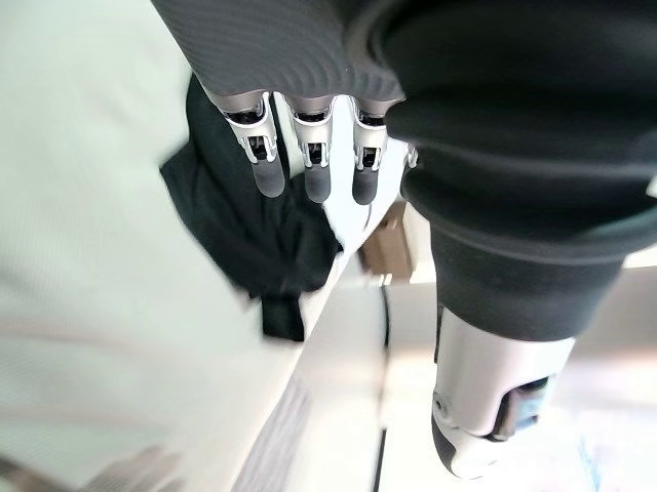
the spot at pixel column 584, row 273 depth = 7 cm
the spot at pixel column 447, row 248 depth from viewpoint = 8 cm
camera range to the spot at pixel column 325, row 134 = 14 cm
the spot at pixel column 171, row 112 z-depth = 33 cm
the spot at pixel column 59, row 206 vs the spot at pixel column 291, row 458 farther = the spot at pixel column 291, row 458
